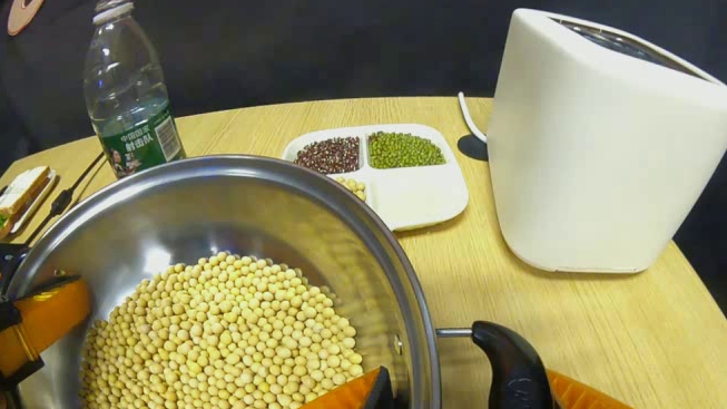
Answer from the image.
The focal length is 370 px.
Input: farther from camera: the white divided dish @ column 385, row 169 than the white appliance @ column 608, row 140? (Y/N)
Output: Y
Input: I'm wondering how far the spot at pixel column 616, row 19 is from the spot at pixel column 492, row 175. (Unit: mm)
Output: The distance is about 433 millimeters.
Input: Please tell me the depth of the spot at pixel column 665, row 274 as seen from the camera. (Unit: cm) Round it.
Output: The spot at pixel column 665, row 274 sits about 19 centimeters away.
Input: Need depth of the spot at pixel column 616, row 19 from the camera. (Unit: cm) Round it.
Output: Maybe 39 centimeters.
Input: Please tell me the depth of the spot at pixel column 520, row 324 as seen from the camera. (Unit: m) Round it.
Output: It's 0.18 meters away.
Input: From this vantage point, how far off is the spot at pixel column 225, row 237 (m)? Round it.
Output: I'd estimate 0.23 meters.
